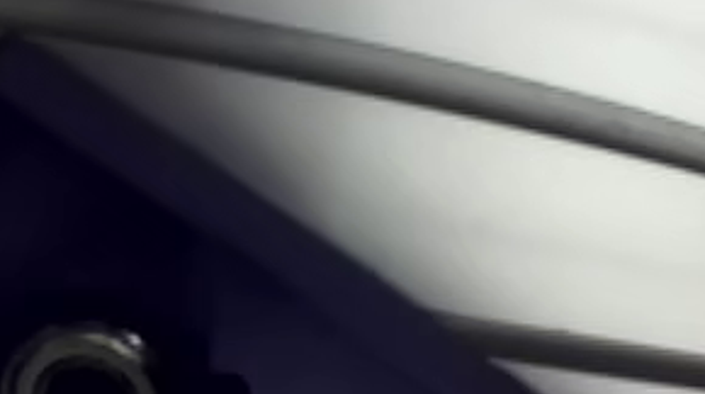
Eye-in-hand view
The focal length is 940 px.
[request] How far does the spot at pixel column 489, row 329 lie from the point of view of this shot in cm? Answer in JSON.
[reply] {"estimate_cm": 20}
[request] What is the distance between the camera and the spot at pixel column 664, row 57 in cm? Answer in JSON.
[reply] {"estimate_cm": 17}
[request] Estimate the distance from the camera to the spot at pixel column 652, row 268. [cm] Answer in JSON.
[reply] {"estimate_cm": 19}
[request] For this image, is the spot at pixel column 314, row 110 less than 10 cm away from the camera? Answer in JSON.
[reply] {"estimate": false}
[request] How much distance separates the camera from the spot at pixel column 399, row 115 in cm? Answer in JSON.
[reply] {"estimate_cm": 17}
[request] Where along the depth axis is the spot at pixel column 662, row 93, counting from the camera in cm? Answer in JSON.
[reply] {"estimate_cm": 17}
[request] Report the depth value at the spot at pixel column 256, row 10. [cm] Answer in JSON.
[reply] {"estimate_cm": 16}
